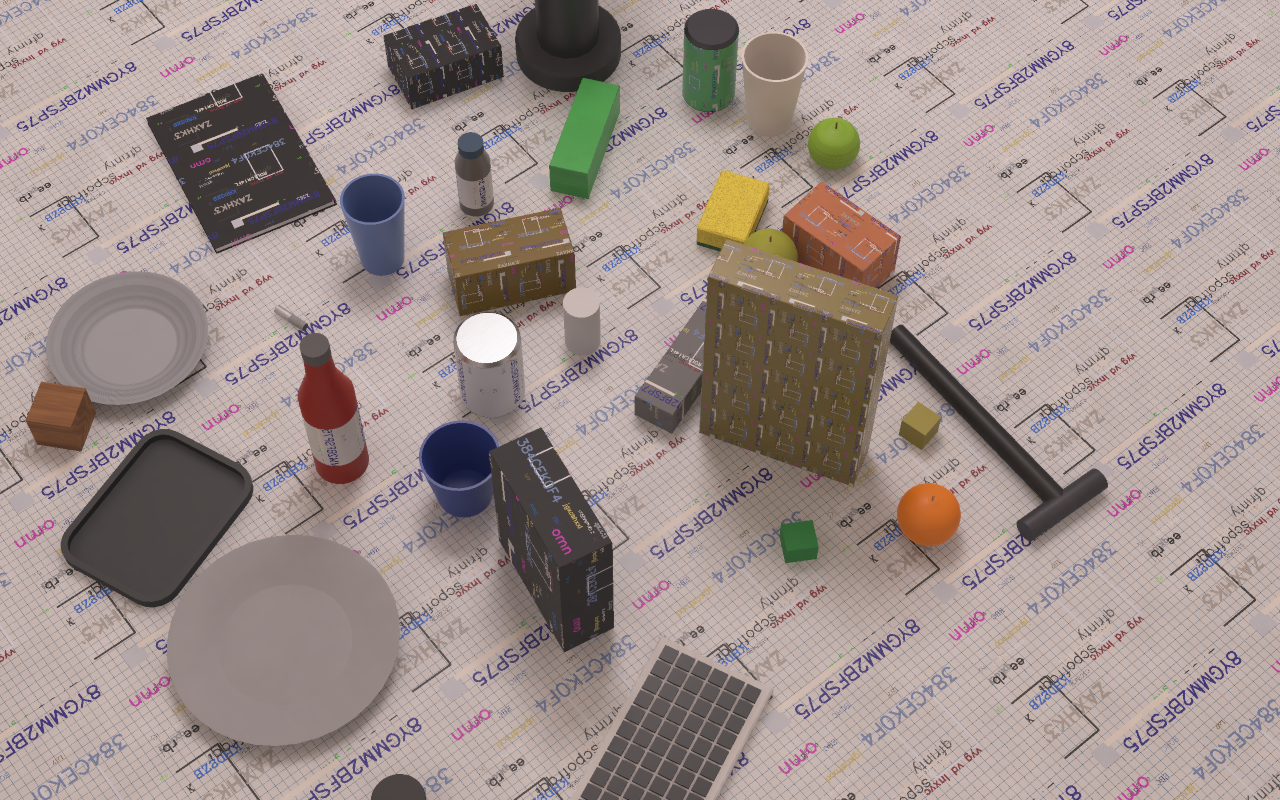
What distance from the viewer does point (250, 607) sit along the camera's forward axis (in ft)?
6.996

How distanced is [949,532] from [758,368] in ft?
0.896

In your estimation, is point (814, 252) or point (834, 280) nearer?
point (834, 280)

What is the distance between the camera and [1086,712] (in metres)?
2.076

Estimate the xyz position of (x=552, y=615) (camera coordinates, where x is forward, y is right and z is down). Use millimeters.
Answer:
(2081, -91, 223)

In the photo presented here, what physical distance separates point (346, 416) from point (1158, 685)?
35.18 inches

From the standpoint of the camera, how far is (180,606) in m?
2.115

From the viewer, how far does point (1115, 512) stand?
2202mm

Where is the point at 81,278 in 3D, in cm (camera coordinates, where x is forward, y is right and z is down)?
(236.5, -65.7, -14.3)

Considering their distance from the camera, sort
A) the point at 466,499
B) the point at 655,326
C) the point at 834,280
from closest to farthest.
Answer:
1. the point at 834,280
2. the point at 466,499
3. the point at 655,326

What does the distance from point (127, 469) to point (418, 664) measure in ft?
1.334

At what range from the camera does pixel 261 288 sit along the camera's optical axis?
2.358 metres

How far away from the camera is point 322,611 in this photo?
213.0cm

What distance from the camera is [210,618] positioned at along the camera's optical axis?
83.44 inches

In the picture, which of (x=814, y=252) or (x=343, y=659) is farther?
(x=814, y=252)

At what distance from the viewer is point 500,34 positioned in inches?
101.24

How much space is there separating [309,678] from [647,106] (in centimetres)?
85.4

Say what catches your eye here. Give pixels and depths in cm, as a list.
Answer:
- plate [127, 337]: 231.6 cm
- sponge [732, 210]: 237.9 cm
